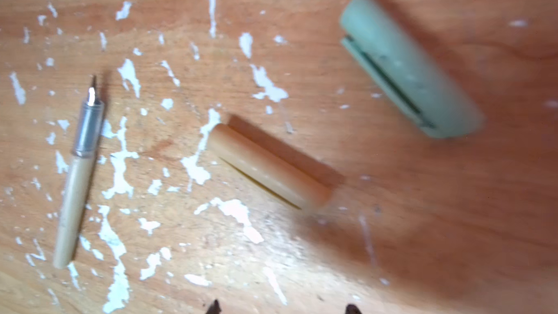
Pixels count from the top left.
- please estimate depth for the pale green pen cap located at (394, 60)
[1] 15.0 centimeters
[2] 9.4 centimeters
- 2
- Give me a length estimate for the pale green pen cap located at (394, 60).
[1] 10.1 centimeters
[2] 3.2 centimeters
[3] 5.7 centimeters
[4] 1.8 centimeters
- 3
